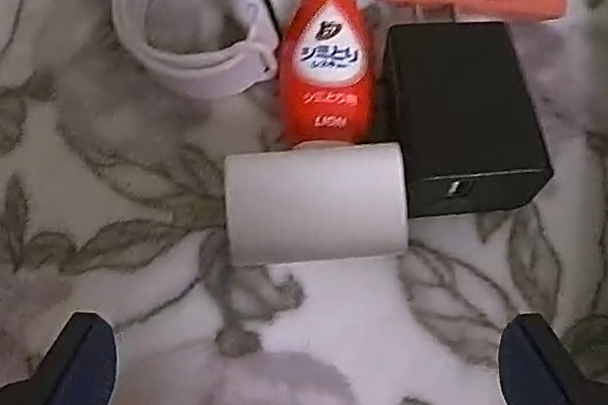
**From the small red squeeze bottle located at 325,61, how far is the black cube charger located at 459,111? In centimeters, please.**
4.2 centimeters.

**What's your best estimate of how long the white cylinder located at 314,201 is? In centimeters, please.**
4.2 centimeters.

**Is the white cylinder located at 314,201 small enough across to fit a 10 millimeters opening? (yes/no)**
No.

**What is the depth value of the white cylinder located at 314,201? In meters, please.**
0.143 meters.

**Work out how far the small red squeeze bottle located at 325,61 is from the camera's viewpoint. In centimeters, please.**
18.0 centimeters.

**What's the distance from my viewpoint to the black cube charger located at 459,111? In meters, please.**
0.164 meters.

